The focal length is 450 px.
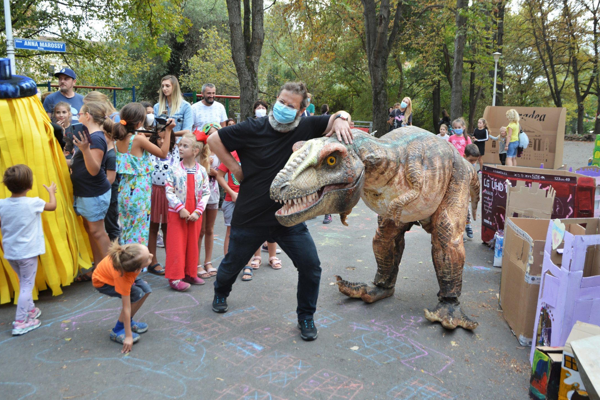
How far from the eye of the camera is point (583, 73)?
1224 inches

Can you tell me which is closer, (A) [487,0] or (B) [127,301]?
(B) [127,301]

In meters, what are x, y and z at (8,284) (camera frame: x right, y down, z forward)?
(-2.58, 0.74, 4.03)

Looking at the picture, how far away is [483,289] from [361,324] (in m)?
1.55

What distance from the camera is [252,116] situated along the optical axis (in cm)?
809

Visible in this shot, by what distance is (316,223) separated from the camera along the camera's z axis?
7.05 m

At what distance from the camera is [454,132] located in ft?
26.8

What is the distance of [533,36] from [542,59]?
139 cm

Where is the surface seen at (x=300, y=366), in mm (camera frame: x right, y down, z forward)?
(2, 1145, 3109)

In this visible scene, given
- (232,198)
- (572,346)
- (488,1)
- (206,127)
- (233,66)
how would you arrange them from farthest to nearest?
1. (233,66)
2. (488,1)
3. (206,127)
4. (232,198)
5. (572,346)

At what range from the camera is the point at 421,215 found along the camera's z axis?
3591 millimetres

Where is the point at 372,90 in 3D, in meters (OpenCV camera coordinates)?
(2.02, -3.07, 12.34)

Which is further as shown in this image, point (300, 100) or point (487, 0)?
point (487, 0)

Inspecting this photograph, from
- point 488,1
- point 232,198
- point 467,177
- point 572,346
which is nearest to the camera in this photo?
point 572,346

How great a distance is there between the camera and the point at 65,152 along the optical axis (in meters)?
5.58

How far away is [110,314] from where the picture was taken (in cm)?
384

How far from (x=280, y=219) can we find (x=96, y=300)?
7.20 feet

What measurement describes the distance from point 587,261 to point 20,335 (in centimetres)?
436

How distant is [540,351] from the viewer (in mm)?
2700

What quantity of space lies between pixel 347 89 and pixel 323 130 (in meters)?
24.8

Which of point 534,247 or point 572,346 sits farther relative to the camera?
point 534,247

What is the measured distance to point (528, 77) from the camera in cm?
2755

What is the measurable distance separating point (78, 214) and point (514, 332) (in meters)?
4.09
